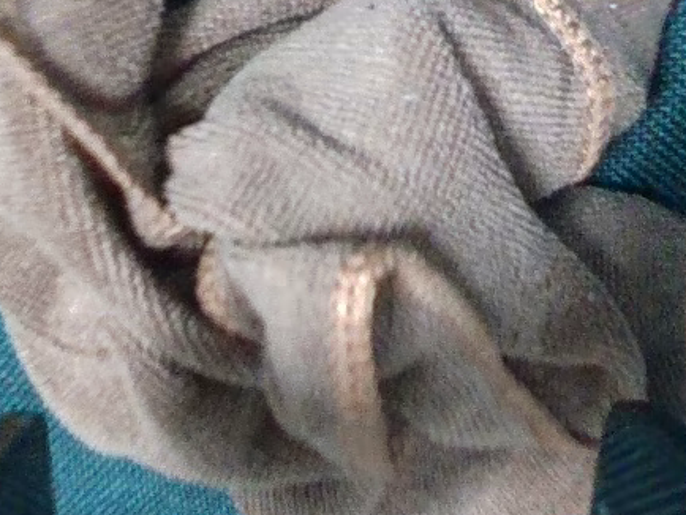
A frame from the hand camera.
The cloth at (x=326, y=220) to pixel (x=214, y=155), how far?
1.8 centimeters.
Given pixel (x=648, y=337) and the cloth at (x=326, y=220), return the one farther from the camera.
Pixel (x=648, y=337).
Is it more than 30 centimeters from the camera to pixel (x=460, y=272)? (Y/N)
N.
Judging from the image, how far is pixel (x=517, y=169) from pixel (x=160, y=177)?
5.4 centimeters.
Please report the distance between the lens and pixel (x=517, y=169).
14.8 centimeters.
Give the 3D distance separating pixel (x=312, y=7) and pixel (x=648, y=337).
8.2 centimeters.
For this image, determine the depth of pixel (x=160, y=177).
13.8 centimeters.
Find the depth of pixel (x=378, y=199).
13.0 centimeters.
